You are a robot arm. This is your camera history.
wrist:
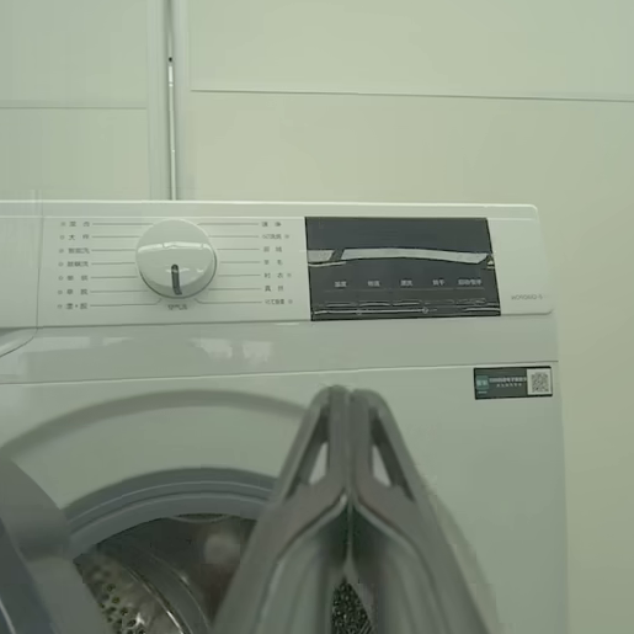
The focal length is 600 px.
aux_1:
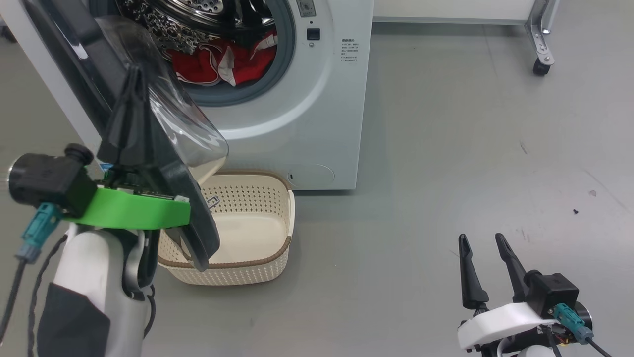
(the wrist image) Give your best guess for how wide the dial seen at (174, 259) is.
5.0 cm.
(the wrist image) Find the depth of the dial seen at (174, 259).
38.9 cm.
